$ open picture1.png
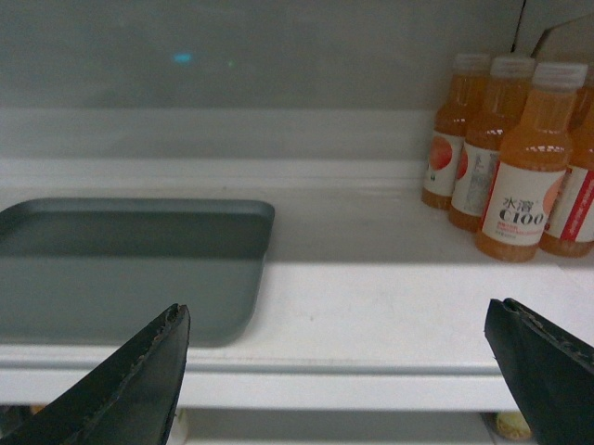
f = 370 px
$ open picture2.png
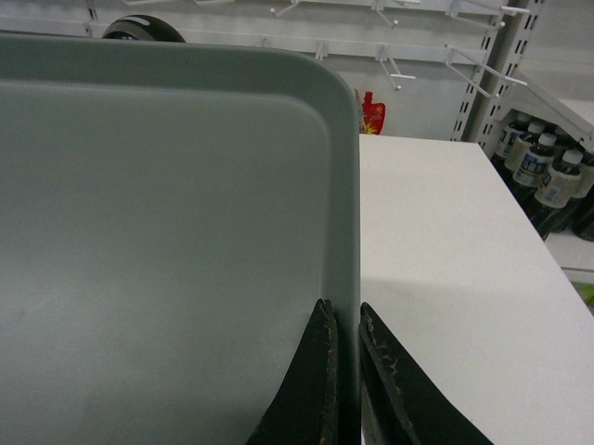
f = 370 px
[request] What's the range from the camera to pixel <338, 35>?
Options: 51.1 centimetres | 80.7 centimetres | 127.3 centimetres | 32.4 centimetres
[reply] 80.7 centimetres
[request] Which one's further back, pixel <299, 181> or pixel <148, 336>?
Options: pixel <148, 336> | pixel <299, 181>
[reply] pixel <299, 181>
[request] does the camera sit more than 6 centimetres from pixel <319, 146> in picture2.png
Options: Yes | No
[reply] Yes
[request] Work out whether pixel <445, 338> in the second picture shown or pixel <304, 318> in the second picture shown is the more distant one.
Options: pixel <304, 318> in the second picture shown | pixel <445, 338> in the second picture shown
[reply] pixel <445, 338> in the second picture shown
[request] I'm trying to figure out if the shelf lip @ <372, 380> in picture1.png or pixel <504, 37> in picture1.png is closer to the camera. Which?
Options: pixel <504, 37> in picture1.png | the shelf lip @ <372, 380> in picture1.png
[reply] the shelf lip @ <372, 380> in picture1.png
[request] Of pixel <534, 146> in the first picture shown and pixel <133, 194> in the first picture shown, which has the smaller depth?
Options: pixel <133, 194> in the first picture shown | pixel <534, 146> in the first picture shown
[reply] pixel <534, 146> in the first picture shown
